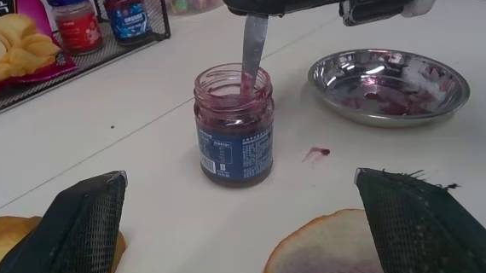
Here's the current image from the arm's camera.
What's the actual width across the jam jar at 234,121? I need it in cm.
Something like 5.1 centimetres.
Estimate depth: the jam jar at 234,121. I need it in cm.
The jam jar at 234,121 sits about 21.5 centimetres away.
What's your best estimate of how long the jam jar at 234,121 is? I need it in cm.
About 8.8 centimetres.
